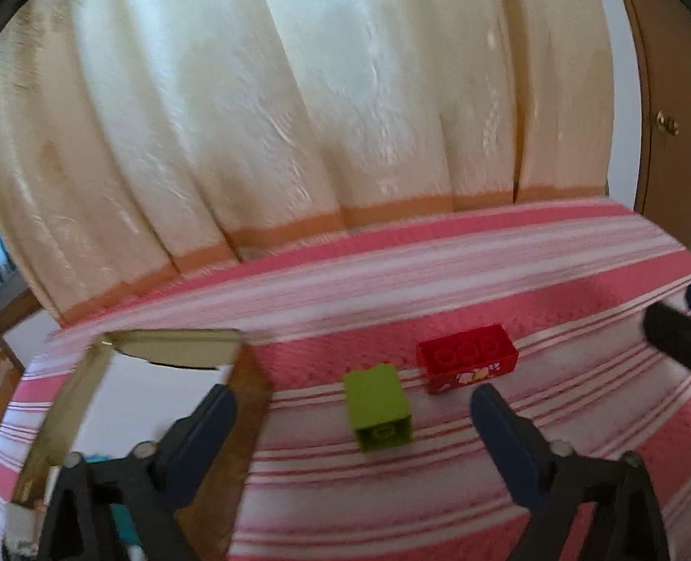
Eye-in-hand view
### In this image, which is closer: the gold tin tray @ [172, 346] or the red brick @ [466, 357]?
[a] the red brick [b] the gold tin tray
a

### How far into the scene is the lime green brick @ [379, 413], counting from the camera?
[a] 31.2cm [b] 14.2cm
b

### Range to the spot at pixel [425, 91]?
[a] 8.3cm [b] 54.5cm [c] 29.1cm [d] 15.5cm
c

